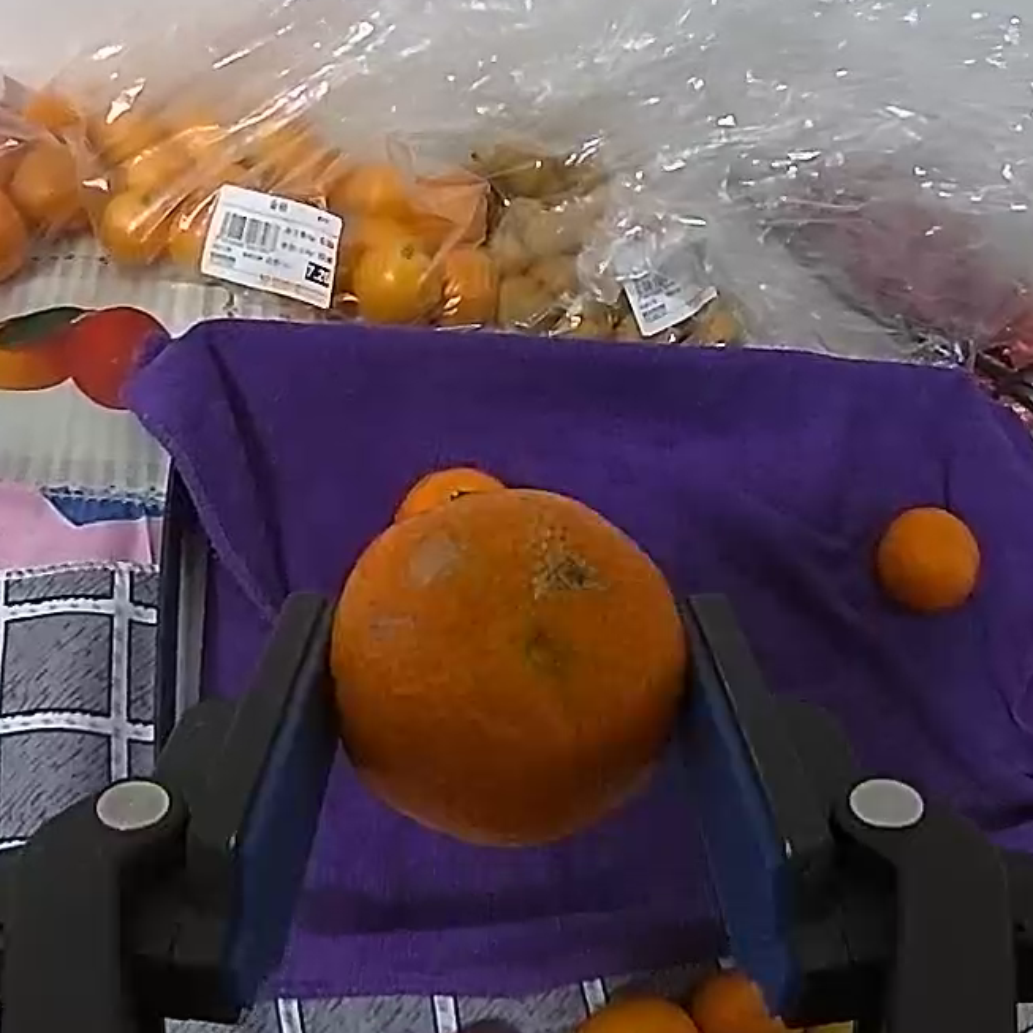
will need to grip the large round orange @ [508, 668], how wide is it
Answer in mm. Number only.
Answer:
39
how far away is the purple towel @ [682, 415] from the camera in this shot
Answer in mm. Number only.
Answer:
368
